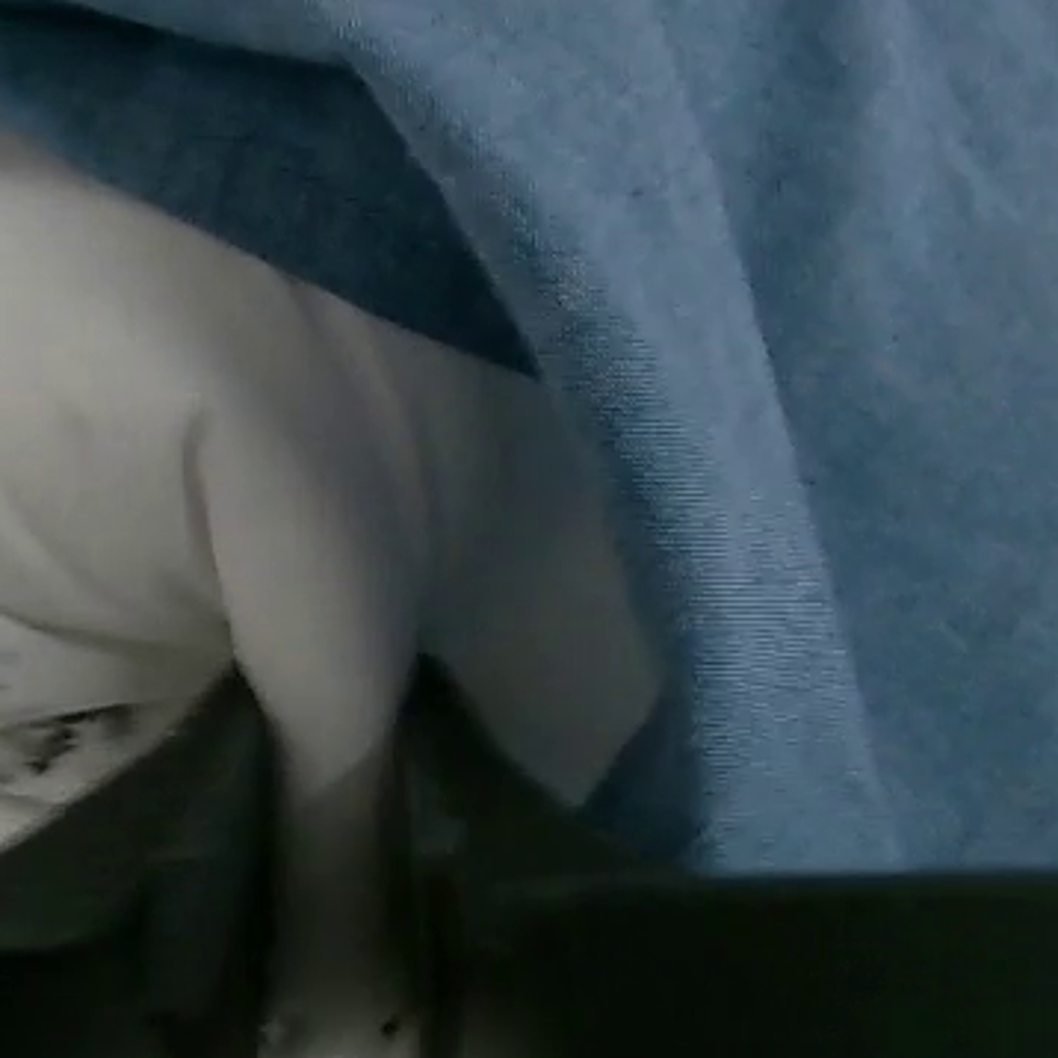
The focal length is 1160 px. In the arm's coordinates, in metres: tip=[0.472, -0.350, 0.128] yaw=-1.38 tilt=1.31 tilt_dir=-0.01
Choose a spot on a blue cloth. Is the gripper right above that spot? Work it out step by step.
Blue cloth: at (453, 113)
Spot straight below the gripper: (335, 677)
Gap right in the picture ≈ -0.035 m, ignoring height (the point only appears right of the landing spot because of the viewpoint)
Gap up in the picture ≈ 0.027 m
Picture right, in the arm's axes = (cos(yaw), sin(yaw)) = (cos(-1.38), sin(-1.38)) = (0.190, -0.982)
Picture up, in the arm's axes = (-sin(yaw), cos(yaw)) = (0.982, 0.190)
Move = gap right * picture right + gap up * picture up = -0.035 * (0.190, -0.982) + 0.027 * (0.982, 0.190) = (0.020, 0.040) m
New position = tip + move = (0.472, -0.350) + (0.020, 0.040) = (0.492, -0.310) m
Distance to move = sqrt(0.020^2 + 0.040^2) = 0.045 m
Lined up (within 0.02 m)? 0.045 >= 0.02, so no
